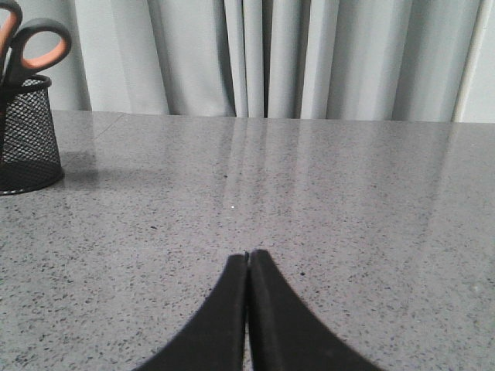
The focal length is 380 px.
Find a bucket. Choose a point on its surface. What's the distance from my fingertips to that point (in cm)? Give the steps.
Where the fingertips would meet: pixel (252, 280), depth ≈ 11.7 cm
Bucket: pixel (26, 135), depth ≈ 34.7 cm
Ahead = object depth − fingertip depth = 34.7 − 11.7 = 23.0 cm
Right of the fingertips ≈ -20.4 cm
Down from the fingertips ≈ -7.0 cm
Distance = √(ahead² + right² + down²) = √(23.0² + (-20.4)² + (-7.0)²) = 31.5 cm
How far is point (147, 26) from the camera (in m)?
0.603
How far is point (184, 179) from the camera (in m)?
0.401
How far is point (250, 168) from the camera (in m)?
0.438
